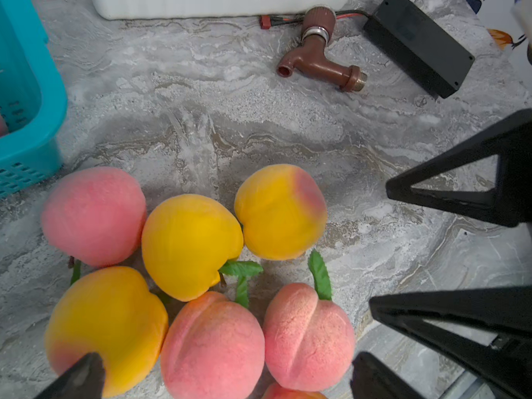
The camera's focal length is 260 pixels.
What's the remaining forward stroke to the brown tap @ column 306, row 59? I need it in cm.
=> 28.5 cm
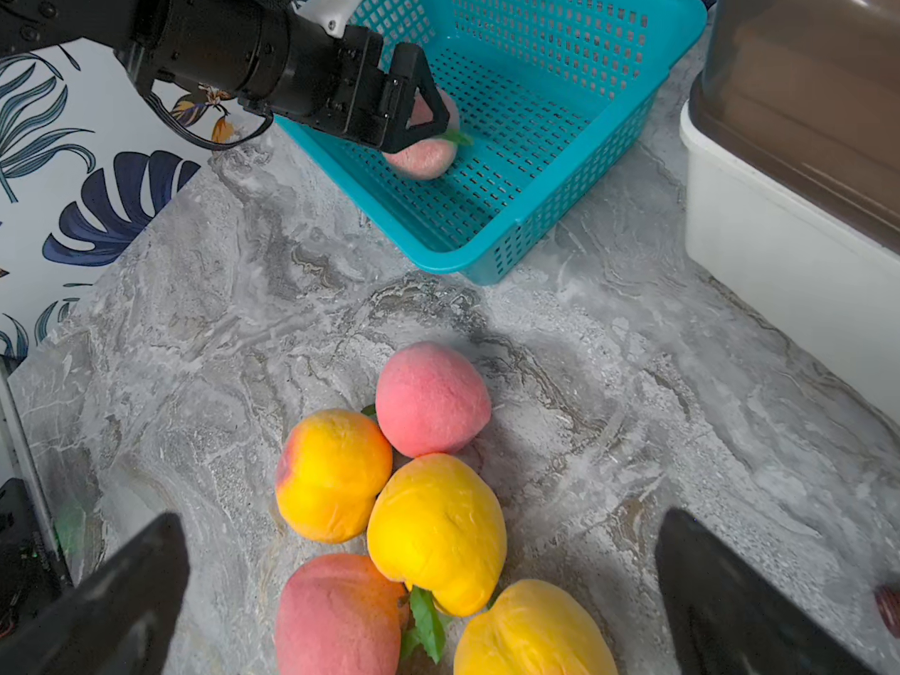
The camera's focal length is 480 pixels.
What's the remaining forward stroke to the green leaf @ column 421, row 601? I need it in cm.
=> 9.6 cm
